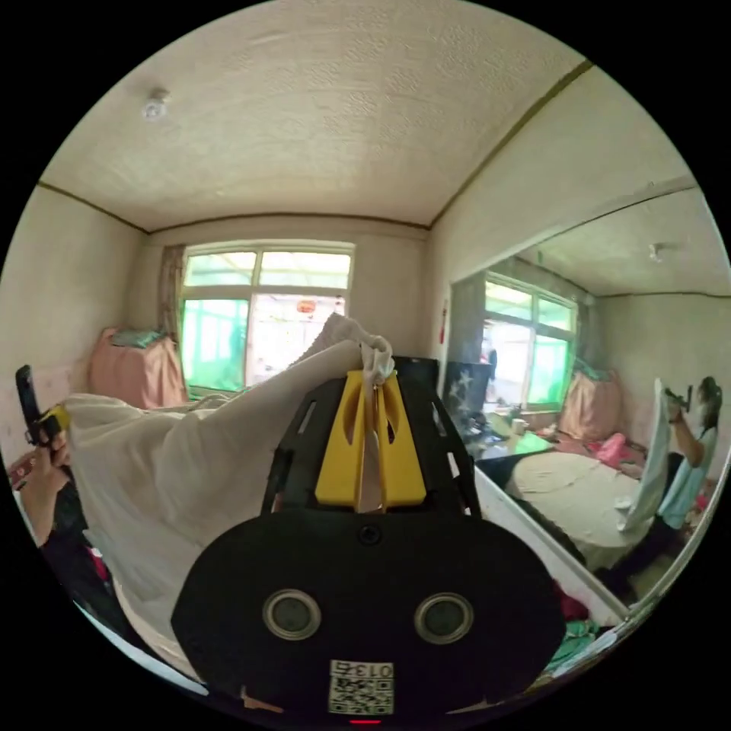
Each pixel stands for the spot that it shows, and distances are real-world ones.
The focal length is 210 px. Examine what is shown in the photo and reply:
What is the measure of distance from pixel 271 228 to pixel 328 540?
2.240 metres

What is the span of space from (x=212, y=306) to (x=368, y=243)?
1.654 meters

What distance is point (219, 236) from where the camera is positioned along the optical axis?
149.2cm

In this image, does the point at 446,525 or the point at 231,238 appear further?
the point at 231,238

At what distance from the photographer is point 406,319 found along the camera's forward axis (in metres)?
1.862

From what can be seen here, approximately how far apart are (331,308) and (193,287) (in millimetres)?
1483

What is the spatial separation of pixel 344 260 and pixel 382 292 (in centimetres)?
49.7

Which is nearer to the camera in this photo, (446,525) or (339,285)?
(446,525)

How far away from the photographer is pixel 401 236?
1770 mm

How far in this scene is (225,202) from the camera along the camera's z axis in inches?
50.32

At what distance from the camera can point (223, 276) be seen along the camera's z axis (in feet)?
5.487

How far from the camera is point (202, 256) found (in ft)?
5.201

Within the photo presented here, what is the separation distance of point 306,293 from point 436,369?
1.312 metres

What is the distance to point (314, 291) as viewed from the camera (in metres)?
1.830

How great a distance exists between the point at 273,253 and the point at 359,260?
831 mm

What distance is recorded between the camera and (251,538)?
0.134ft

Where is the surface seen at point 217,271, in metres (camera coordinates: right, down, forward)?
(-1.480, -0.986, 1.650)

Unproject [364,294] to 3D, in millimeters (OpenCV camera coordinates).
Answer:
(-34, -680, 1794)

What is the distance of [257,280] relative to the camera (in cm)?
174.0

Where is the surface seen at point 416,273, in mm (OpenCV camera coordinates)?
(452, -911, 1829)

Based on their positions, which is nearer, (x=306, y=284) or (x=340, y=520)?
(x=340, y=520)
